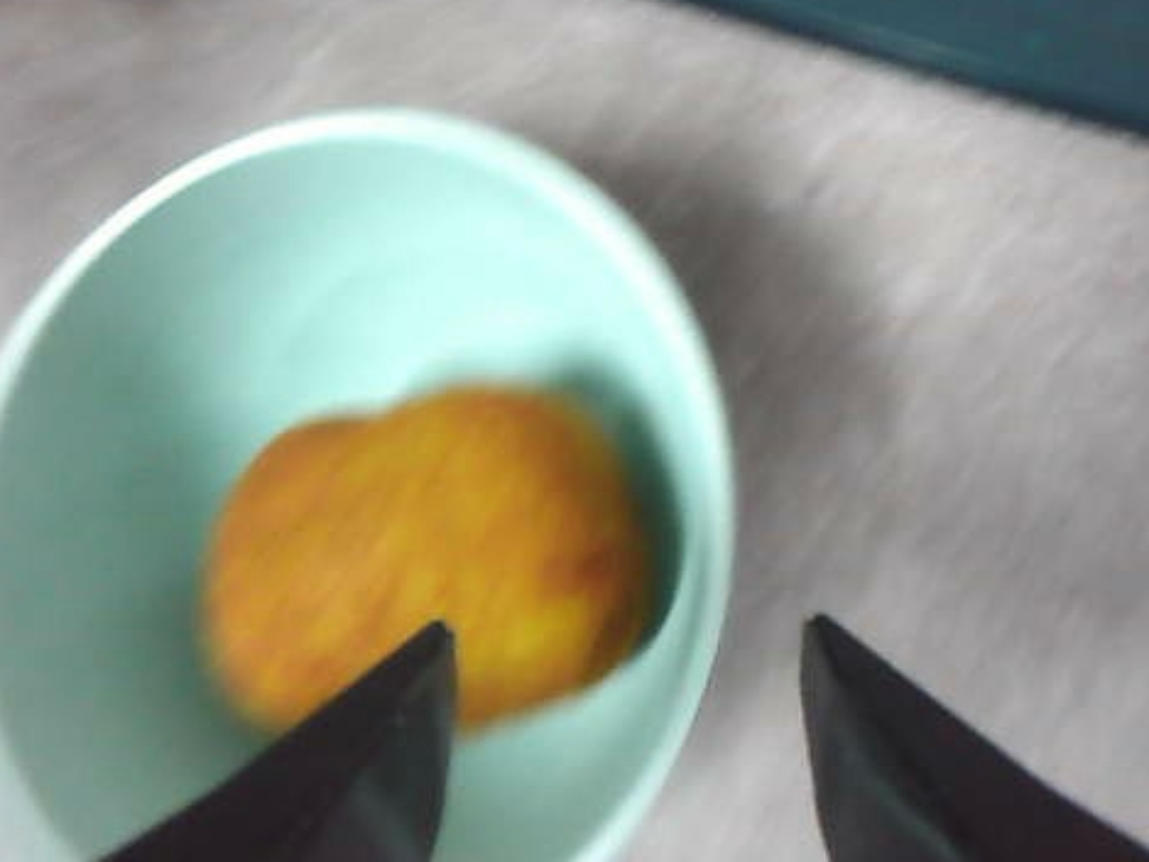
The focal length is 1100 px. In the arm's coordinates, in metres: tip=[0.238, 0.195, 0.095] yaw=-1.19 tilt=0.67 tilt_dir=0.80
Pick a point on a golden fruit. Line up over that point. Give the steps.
Golden fruit: pixel (417, 554)
Going straight down, the gripper lands at: (683, 655)
Error right in the image ≈ -0.041 m
Error up in the image ≈ 0.013 m
Image right, in the arm's axes = (cos(yaw), sin(yaw)) = (cos(-1.19), sin(-1.19)) = (0.372, -0.928)
Image up, in the arm's axes = (-sin(yaw), cos(yaw)) = (0.928, 0.372)
Move = error right × image right + error up × image up = -0.041 × (0.372, -0.928) + 0.013 × (0.928, 0.372) = (-0.003, 0.043) m
New position = tip + move = (0.238, 0.195) + (-0.003, 0.043) = (0.235, 0.238) m
Distance to move = √((-0.003)² + 0.043²) = 0.043 m
Lined up before the move (within 0.02 m)? 0.043 ≥ 0.02, so no
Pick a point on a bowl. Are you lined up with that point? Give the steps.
Bowl: pixel (138, 371)
Going straight down, the gripper lands at: (683, 655)
Error right in the image ≈ -0.097 m
Error up in the image ≈ 0.046 m
Image right, in the arm's axes = (cos(yaw), sin(yaw)) = (cos(-1.19), sin(-1.19)) = (0.372, -0.928)
Image up, in the arm's axes = (-sin(yaw), cos(yaw)) = (0.928, 0.372)
Move = error right × image right + error up × image up = -0.097 × (0.372, -0.928) + 0.046 × (0.928, 0.372) = (0.007, 0.107) m
New position = tip + move = (0.238, 0.195) + (0.007, 0.107) = (0.245, 0.302) m
Distance to move = √(0.007² + 0.107²) = 0.107 m
Lined up (within 0.02 m)? 0.107 ≥ 0.02, so no
